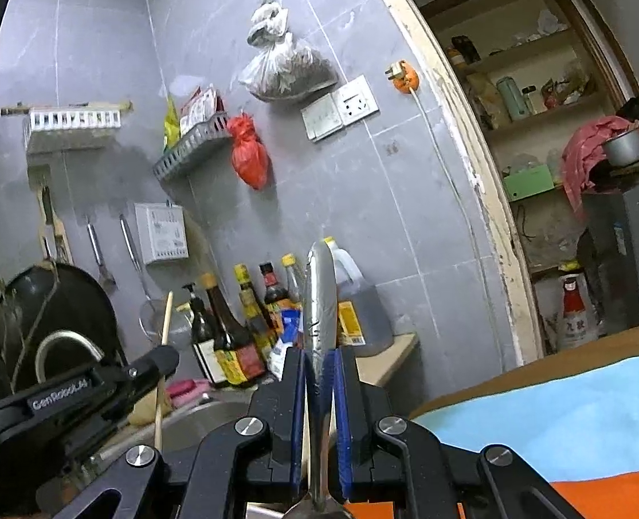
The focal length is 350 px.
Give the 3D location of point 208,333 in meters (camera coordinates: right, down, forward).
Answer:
(-0.259, 0.172, 0.781)

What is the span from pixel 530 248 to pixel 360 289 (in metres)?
1.415

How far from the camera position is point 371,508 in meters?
0.253

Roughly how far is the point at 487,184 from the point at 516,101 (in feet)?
4.506

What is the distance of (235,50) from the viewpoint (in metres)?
0.824

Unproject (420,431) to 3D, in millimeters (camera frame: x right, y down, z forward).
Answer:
(24, 41, 74)

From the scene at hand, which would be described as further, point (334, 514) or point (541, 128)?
point (541, 128)

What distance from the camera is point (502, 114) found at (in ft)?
5.207

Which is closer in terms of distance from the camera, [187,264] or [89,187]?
[89,187]

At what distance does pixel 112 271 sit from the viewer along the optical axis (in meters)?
0.760

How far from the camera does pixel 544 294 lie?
162.4 cm

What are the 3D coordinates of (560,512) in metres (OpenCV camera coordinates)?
(0.048, 0.049, 0.043)

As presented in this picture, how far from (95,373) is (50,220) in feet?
2.397

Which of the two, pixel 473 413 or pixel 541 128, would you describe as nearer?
pixel 473 413

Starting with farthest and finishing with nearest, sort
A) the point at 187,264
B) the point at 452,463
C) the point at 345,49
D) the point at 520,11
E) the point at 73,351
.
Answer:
the point at 520,11 → the point at 187,264 → the point at 345,49 → the point at 73,351 → the point at 452,463

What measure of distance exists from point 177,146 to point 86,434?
2.691 feet

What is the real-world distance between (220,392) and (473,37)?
213.1 cm

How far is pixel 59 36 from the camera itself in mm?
704

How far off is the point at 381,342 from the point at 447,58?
2.024 ft

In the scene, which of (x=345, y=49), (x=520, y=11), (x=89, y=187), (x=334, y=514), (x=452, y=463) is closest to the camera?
(x=452, y=463)

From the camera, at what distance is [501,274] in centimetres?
61.2

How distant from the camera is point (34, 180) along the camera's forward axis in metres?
0.626

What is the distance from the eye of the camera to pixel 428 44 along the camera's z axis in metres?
0.589
